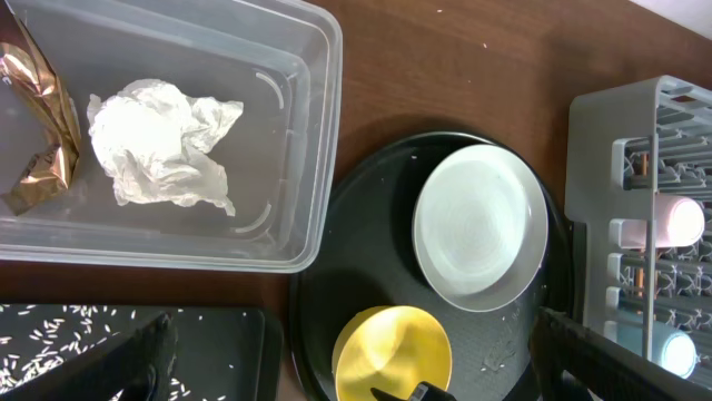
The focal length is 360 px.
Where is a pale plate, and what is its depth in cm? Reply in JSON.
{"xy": [478, 228], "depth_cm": 42.4}
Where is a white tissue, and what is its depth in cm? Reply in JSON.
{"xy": [161, 145], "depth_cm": 27.1}
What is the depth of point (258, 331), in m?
0.33
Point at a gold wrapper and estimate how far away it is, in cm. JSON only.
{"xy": [60, 118], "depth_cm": 25.3}
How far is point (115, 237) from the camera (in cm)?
28.5
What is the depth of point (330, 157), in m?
0.26
